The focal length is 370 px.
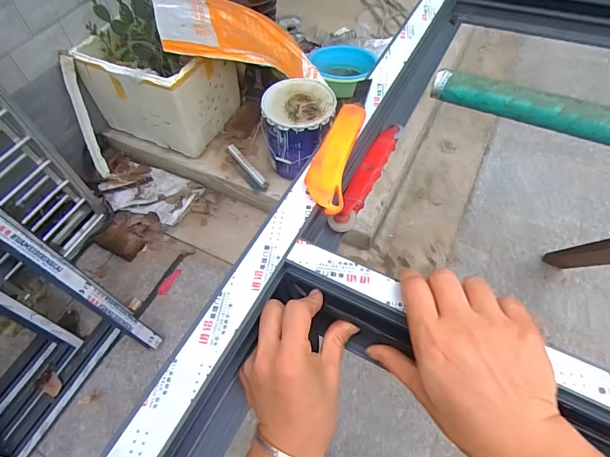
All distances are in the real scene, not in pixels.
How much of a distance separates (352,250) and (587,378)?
1290 millimetres

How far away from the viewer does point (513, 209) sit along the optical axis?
1725mm

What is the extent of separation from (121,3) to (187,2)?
11.85 inches

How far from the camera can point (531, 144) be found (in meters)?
2.00

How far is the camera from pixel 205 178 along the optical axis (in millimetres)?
1707

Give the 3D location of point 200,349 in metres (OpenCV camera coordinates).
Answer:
(-0.082, 0.095, 0.287)

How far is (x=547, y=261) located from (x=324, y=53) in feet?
4.50

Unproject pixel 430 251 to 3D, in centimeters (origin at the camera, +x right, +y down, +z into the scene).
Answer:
(51.5, 9.7, 159.4)

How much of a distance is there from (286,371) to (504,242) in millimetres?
1597

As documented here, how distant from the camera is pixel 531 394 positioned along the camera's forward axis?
0.25 meters

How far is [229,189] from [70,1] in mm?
1044

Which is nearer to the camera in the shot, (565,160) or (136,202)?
(136,202)

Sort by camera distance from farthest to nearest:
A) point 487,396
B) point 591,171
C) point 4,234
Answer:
1. point 591,171
2. point 4,234
3. point 487,396

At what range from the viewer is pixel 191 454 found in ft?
1.01

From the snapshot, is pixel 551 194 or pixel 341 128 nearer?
pixel 341 128

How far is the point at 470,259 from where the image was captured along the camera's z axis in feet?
5.29

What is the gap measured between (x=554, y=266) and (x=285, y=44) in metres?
1.51

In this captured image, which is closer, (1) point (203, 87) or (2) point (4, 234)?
(2) point (4, 234)

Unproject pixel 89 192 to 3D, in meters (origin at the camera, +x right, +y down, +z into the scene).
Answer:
(-0.951, -0.159, 1.575)

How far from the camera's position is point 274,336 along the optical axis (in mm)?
302

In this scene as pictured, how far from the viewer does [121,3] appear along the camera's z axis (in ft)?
5.27

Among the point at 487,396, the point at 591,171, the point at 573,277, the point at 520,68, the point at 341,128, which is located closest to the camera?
the point at 487,396

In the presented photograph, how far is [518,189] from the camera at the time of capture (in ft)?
5.89
